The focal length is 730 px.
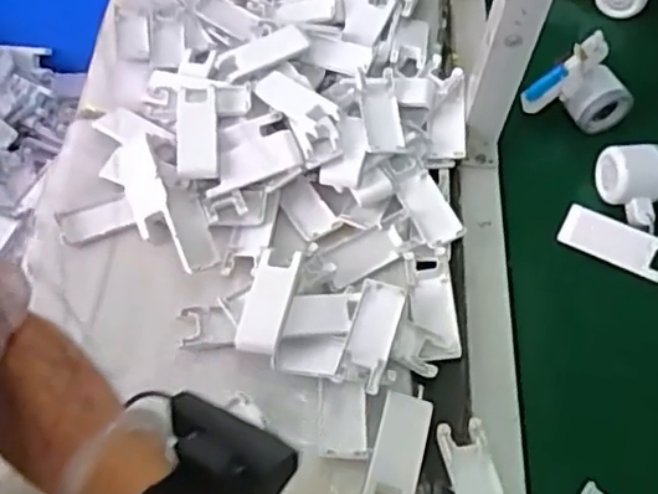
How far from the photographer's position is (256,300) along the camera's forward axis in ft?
2.11

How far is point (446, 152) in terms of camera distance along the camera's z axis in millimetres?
742

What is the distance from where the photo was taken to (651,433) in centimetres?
76.6

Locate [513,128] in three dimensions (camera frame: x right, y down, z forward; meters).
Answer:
(0.202, -0.131, 0.816)

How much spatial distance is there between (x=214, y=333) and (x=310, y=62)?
31.8 centimetres

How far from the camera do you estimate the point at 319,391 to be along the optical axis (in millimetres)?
620

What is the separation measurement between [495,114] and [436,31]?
0.18 meters

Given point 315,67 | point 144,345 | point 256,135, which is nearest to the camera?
point 144,345

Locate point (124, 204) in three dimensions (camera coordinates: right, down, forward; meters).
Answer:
(-0.196, -0.041, 0.694)

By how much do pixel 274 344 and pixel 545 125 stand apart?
39.5 centimetres

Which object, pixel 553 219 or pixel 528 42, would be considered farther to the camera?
pixel 553 219

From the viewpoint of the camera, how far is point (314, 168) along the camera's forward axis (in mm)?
711

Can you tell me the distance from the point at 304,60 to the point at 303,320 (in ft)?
0.98

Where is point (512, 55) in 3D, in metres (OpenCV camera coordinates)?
(0.169, -0.177, 0.682)

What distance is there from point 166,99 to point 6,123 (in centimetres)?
40.2

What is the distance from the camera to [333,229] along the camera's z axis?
70.2 cm

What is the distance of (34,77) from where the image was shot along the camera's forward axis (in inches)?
40.30

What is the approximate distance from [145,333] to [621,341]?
486 millimetres

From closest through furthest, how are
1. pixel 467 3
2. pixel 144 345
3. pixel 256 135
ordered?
pixel 144 345, pixel 256 135, pixel 467 3

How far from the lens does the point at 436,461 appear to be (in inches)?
23.64

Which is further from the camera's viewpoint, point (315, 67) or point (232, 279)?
point (315, 67)

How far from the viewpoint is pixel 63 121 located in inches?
40.14

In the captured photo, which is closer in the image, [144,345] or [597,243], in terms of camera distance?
[144,345]
